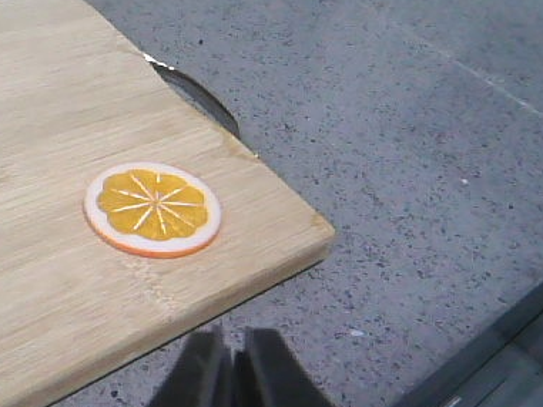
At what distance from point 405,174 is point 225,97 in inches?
4.40

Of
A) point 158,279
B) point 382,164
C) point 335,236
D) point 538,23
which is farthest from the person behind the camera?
point 538,23

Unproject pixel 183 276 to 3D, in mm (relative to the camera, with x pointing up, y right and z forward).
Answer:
(-29, -35, 277)

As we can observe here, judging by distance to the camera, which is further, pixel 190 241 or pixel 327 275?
pixel 327 275

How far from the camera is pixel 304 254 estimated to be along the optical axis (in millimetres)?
305

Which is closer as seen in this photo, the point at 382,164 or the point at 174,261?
the point at 174,261

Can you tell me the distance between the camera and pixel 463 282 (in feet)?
1.10

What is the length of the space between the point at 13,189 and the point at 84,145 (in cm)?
4.4

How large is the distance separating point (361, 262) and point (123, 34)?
0.22m

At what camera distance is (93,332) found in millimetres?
249

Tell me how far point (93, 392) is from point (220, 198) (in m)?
0.11

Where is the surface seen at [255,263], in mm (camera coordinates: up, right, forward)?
(-25, -7, 291)

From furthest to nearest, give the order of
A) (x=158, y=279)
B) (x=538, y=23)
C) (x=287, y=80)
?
(x=538, y=23)
(x=287, y=80)
(x=158, y=279)

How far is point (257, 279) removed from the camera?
28.8 cm

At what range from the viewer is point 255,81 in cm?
42.7

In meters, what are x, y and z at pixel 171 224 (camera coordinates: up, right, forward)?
(-0.009, -0.042, 0.292)

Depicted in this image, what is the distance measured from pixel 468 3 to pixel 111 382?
454 millimetres

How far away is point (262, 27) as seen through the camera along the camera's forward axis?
0.48 m

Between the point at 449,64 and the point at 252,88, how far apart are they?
0.16 m

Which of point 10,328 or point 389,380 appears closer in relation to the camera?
point 10,328

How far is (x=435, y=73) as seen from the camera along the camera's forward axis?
483mm

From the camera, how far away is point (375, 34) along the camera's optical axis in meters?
0.51

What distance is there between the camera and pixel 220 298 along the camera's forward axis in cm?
27.6
